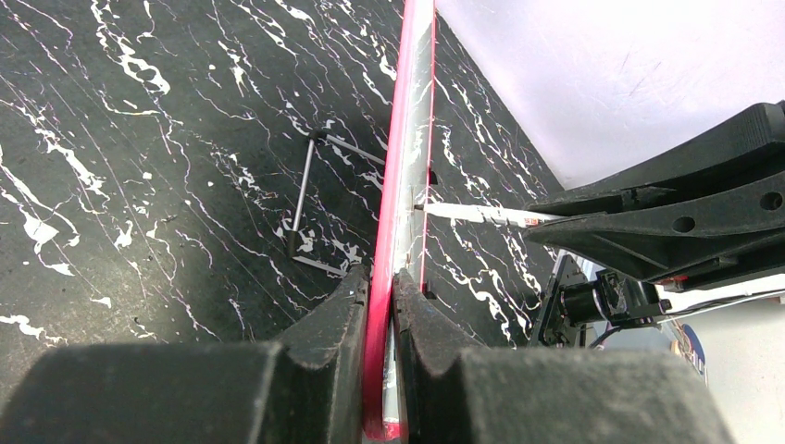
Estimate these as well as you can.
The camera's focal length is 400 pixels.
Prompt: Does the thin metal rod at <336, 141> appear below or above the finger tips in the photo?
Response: above

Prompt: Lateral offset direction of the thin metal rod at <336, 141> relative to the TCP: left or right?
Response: left

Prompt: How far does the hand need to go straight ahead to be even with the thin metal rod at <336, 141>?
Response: 11.1 inches

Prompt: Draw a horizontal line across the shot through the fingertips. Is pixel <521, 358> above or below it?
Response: below

